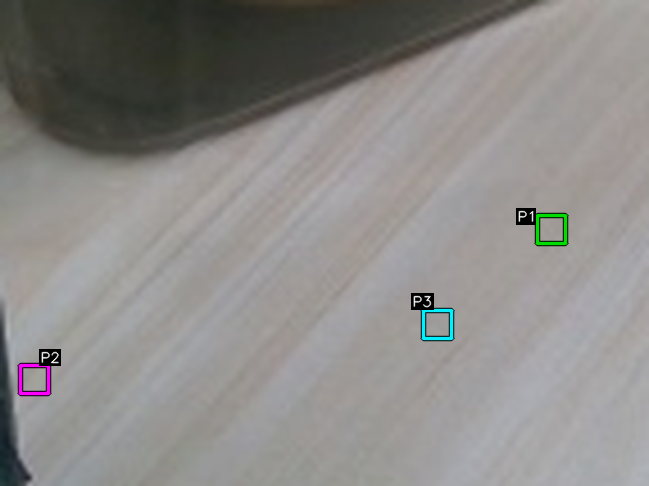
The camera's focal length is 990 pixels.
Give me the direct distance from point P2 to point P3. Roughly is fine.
About 8 cm.
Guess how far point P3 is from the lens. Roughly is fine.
About 20 cm.
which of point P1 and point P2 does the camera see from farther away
Point P1.
